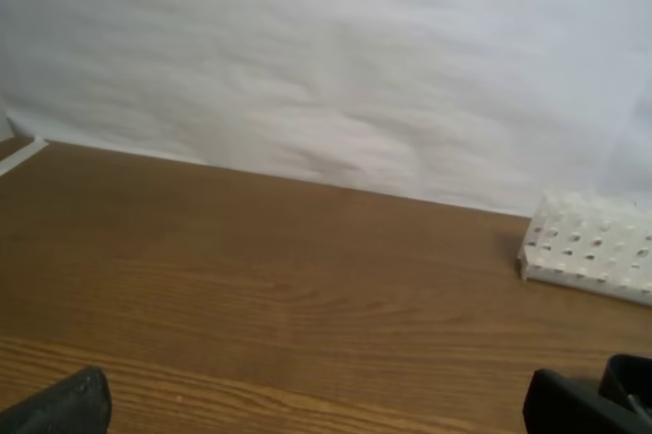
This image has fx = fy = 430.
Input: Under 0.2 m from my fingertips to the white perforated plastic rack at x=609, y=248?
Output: No
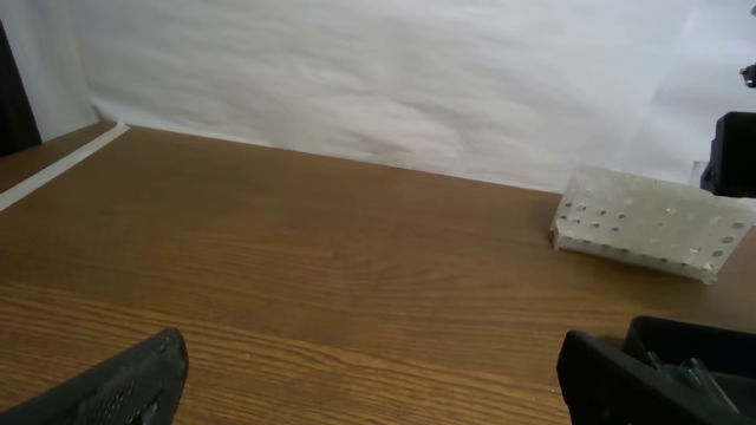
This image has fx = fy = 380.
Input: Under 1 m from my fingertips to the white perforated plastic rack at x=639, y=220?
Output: Yes
